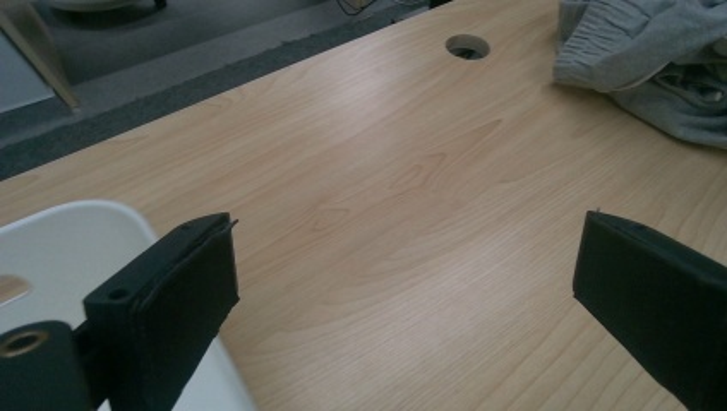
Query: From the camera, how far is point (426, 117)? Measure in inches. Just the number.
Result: 13.5
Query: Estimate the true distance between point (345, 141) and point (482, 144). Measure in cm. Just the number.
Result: 12.0
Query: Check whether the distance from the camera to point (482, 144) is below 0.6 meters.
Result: Yes.
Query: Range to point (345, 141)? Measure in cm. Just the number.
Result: 32.6
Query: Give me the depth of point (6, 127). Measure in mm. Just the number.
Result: 1148
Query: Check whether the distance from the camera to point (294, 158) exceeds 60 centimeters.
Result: No.
